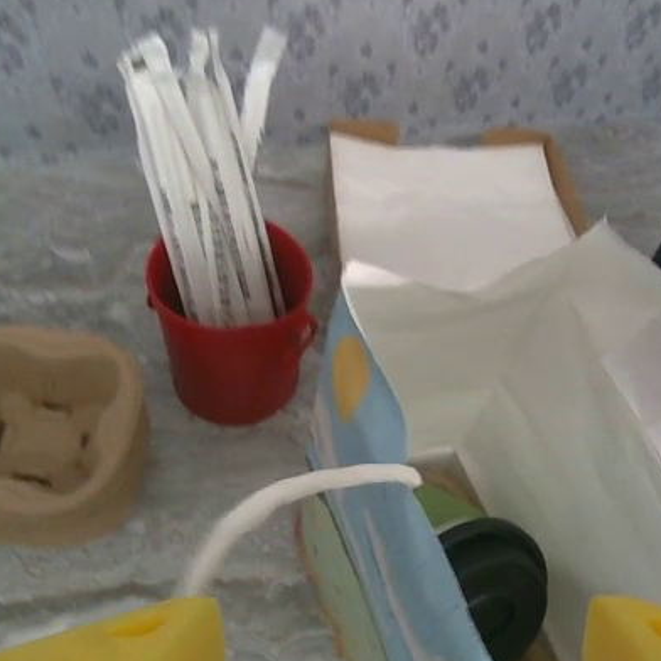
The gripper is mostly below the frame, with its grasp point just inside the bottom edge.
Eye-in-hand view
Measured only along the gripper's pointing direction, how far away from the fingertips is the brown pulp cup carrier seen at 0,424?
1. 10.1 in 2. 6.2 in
1. 10.1 in
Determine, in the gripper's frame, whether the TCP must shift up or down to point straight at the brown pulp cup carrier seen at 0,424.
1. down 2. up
1. down
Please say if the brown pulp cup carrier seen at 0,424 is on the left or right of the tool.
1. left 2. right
1. left
